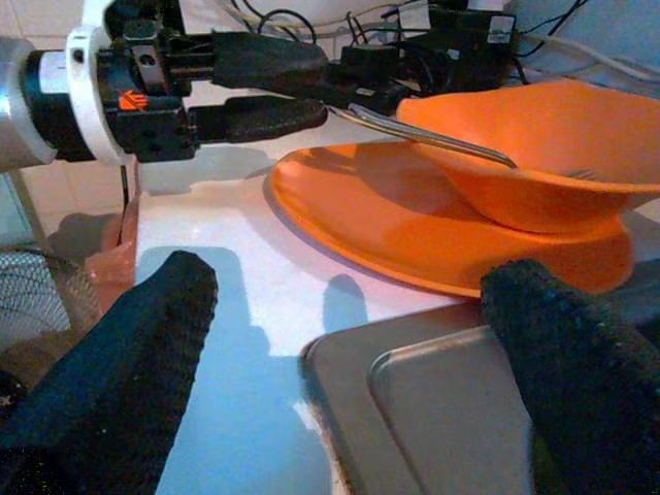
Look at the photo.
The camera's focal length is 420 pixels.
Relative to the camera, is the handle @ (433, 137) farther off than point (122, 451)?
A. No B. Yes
B. Yes
